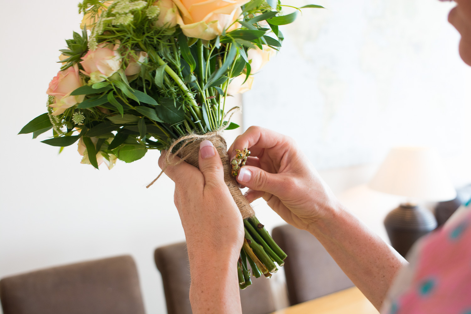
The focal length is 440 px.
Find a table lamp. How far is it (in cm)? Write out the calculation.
Position in the image: (416, 189)
Opposite edges: (404, 256), (418, 147)
Span in pixels = √((418 - 404)² + (256 - 147)²) = 110 px
Real span ≈ 44.6 cm
Depth = focal length × real span / span in pixels = 440 × 44.6 / 110 = 178.4 cm
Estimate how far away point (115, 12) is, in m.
0.56
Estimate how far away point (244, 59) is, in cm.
66.9
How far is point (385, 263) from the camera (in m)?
0.73
